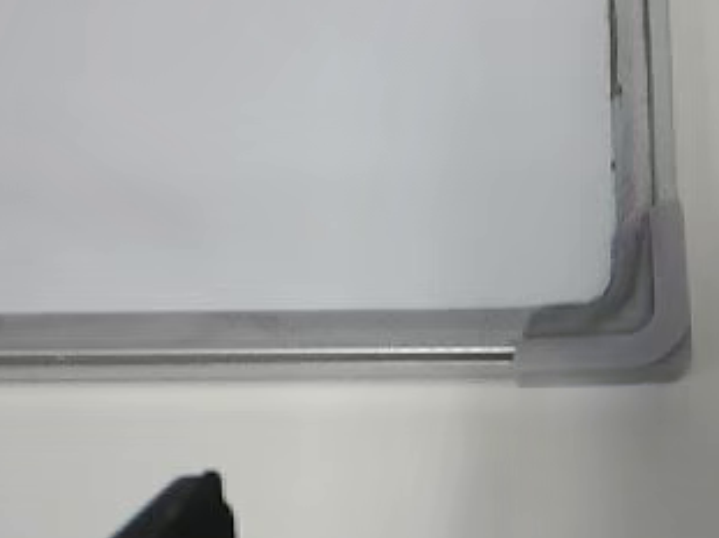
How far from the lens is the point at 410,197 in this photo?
327 mm

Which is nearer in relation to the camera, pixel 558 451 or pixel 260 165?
pixel 558 451

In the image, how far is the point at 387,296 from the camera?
0.317 metres

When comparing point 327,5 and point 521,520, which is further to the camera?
point 327,5

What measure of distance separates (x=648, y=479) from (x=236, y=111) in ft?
0.528

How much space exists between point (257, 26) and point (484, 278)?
108mm

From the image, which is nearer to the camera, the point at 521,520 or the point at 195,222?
the point at 521,520

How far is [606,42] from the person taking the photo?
0.333m

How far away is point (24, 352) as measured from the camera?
1.072ft

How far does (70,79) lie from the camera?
1.181 ft

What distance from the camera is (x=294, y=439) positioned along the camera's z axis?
31.4 cm

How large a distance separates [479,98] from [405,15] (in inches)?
1.44

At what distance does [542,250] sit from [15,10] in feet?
0.600

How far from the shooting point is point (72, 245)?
34.0 cm

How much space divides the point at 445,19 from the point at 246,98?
0.210 ft

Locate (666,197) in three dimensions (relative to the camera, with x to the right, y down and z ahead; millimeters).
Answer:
(85, -20, 306)

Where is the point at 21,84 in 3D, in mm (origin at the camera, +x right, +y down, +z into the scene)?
(-101, -56, 362)

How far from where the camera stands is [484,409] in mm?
307

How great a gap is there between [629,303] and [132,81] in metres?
0.165

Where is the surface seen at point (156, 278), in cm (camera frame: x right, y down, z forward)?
(-5.7, 0.3, 33.2)

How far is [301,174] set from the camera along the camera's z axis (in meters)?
0.335
